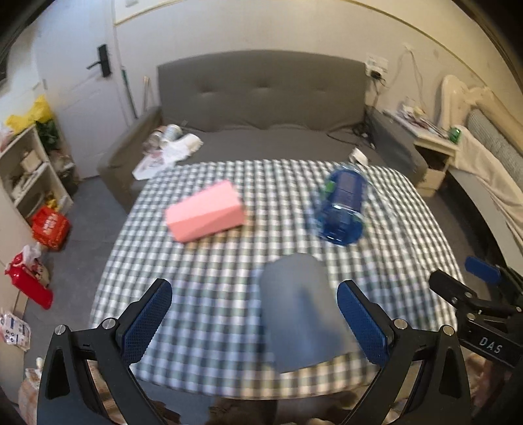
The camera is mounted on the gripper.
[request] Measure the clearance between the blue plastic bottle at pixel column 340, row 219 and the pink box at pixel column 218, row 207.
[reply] 9.1 cm
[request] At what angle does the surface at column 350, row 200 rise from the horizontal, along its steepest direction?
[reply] 3 deg
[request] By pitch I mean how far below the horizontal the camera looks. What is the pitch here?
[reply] 46 deg
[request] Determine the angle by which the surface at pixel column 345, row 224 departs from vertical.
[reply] 4 deg
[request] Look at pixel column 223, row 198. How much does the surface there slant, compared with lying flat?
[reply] 29 deg
